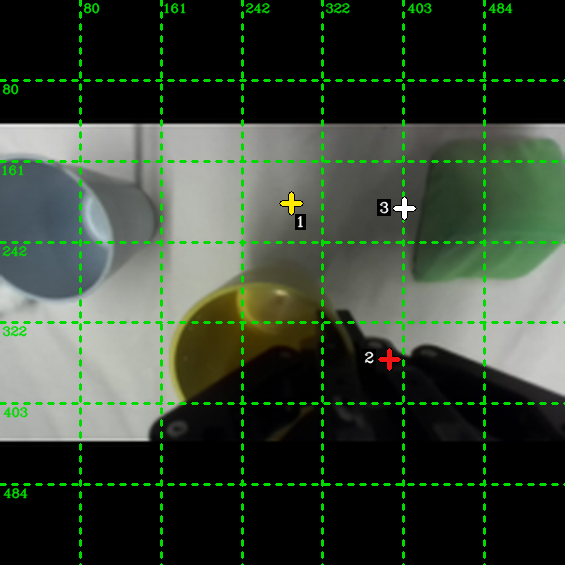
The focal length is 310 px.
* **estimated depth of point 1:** 228 mm
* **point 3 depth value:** 225 mm
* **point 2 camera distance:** 108 mm
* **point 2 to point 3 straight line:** 153 mm
